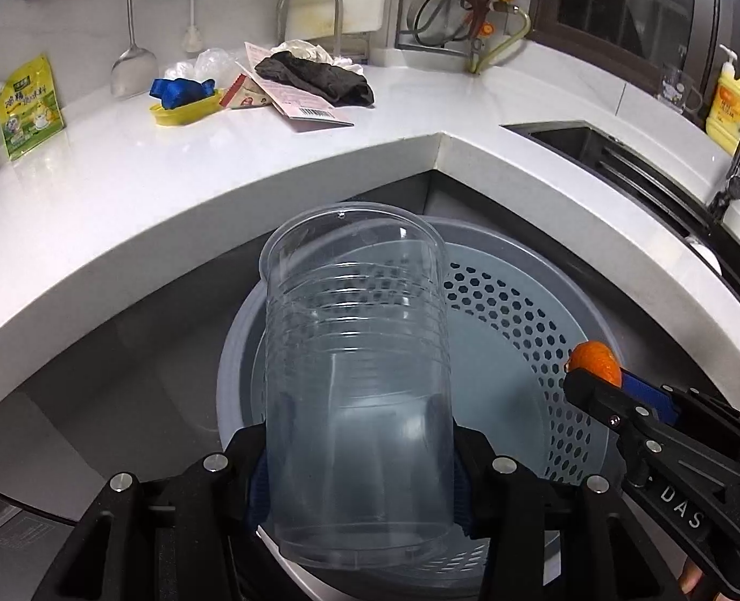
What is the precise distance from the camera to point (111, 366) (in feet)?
0.494

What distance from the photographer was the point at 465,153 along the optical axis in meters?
0.238

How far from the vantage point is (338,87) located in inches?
9.87

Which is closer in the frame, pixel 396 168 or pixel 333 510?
pixel 333 510

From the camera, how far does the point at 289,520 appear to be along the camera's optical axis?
7.2cm

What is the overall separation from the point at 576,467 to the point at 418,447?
194 millimetres

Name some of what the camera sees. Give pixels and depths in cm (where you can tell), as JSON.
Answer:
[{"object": "white counter", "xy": [199, 173], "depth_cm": 16.3}, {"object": "clear plastic cup", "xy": [355, 377]}, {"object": "grey perforated trash bin", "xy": [516, 334], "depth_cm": 28.4}]

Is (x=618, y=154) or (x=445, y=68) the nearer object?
(x=618, y=154)

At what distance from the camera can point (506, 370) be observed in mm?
303

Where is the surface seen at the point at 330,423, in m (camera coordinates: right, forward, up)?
(-0.010, 0.080, -0.031)

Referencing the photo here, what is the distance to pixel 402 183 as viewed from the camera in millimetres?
262

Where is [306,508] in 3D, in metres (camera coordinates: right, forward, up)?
(-0.016, 0.071, -0.053)

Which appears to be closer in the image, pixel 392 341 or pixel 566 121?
pixel 392 341

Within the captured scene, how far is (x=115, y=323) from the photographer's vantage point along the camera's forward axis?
140 millimetres

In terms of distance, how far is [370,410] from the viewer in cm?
8.2

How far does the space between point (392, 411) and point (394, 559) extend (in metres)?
0.040

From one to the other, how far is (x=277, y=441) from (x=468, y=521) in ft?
0.183

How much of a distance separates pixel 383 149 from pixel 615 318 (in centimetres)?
22.0
